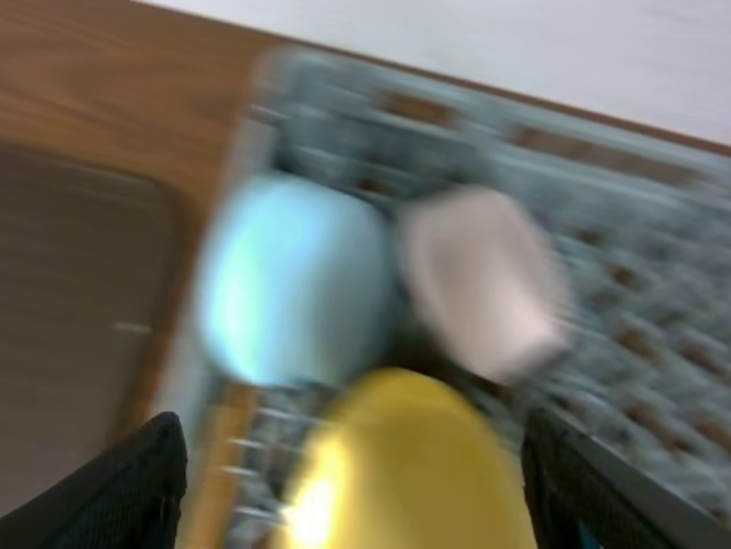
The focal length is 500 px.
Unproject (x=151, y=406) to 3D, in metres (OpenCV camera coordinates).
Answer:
(-0.131, 0.081, 0.296)

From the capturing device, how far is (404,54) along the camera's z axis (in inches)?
17.80

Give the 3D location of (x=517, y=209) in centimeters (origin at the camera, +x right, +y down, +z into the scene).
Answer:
(9.0, -3.9, 30.0)

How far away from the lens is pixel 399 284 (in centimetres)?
27.5

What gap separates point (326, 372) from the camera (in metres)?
0.245

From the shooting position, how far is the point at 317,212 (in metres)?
0.233

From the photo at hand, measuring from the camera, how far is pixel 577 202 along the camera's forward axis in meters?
0.391

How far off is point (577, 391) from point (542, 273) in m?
0.116

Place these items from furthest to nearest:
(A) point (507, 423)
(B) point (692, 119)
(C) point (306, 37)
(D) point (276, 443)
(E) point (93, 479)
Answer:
(B) point (692, 119) > (C) point (306, 37) > (A) point (507, 423) > (D) point (276, 443) > (E) point (93, 479)

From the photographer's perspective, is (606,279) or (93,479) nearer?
(93,479)

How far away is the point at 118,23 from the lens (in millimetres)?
416

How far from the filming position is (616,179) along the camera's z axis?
0.374m

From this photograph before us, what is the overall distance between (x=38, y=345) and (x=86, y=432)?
0.208 ft

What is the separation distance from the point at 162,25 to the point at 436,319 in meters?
0.364

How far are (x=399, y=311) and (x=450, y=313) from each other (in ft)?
0.094

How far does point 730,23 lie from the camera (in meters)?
0.411

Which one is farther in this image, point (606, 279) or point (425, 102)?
point (606, 279)

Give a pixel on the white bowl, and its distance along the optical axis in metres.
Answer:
(477, 282), 0.277 metres
